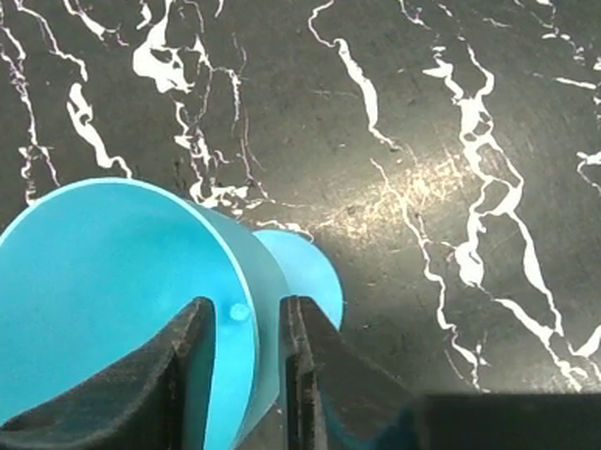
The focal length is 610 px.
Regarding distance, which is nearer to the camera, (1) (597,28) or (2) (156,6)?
(1) (597,28)

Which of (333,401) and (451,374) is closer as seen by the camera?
(333,401)

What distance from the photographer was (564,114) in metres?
0.287

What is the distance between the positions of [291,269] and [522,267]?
10.9 centimetres

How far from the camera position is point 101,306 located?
199 millimetres

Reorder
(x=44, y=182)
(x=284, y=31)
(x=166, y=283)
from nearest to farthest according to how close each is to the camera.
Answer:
(x=166, y=283), (x=284, y=31), (x=44, y=182)

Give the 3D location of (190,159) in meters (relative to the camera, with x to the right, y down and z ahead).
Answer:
(-0.058, -0.035, 0.323)

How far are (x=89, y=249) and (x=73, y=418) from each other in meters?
0.120

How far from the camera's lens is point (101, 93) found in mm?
335

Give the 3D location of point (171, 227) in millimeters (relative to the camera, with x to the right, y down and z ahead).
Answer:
(-43, 1, 201)

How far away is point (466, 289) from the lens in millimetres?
291

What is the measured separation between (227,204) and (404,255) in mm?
94

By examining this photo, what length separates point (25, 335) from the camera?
173 mm

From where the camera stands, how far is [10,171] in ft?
1.129

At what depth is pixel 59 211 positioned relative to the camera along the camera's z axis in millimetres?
166

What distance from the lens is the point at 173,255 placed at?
0.697 feet

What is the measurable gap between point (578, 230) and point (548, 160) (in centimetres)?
3.5

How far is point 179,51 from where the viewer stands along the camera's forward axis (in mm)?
327

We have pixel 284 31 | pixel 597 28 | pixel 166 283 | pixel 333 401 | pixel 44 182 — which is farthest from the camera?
pixel 44 182

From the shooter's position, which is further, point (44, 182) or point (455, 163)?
point (44, 182)

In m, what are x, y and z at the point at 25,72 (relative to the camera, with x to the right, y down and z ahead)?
(-0.158, -0.088, 0.346)

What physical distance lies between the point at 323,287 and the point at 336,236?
0.086 feet

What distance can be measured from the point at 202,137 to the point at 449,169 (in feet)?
0.417
